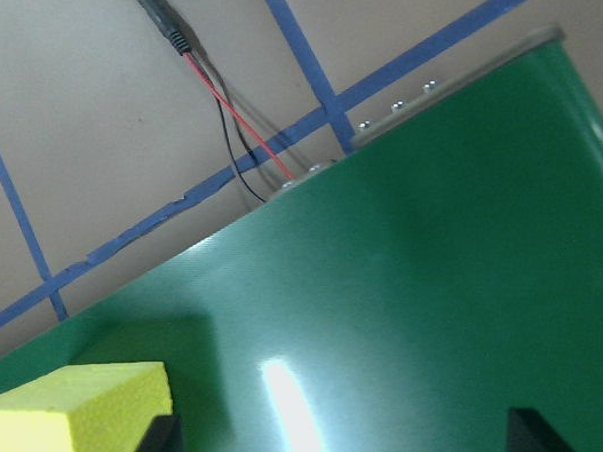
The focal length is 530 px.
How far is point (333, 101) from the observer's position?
11.09 inches

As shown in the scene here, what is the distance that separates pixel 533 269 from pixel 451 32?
12.4 cm

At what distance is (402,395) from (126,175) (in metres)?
0.224

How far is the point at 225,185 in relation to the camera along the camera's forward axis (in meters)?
0.315

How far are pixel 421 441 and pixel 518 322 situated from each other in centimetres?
6.3

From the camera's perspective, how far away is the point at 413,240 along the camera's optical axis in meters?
0.213

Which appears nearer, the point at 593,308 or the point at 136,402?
the point at 593,308

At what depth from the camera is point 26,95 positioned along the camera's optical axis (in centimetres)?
37.0

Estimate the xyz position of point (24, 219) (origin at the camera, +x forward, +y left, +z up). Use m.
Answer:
(0.381, 0.199, 0.005)

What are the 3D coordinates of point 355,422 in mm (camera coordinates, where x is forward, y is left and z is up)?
(225, -23, -84)

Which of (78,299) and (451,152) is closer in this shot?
(451,152)

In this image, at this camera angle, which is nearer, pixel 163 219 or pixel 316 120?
pixel 316 120

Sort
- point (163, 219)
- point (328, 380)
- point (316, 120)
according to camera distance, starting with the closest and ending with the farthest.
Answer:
point (328, 380)
point (316, 120)
point (163, 219)

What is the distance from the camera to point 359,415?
0.735 ft

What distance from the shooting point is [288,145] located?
0.296m

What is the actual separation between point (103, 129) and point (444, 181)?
0.235m

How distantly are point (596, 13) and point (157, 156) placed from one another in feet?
0.809

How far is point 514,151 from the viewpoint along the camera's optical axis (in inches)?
7.83

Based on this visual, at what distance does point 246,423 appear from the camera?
0.244 metres

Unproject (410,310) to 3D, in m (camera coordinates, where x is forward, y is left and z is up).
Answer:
(0.215, -0.044, -0.034)

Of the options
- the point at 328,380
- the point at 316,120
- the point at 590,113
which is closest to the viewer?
the point at 590,113

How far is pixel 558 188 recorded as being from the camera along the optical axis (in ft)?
0.638

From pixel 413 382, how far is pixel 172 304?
11.8 cm
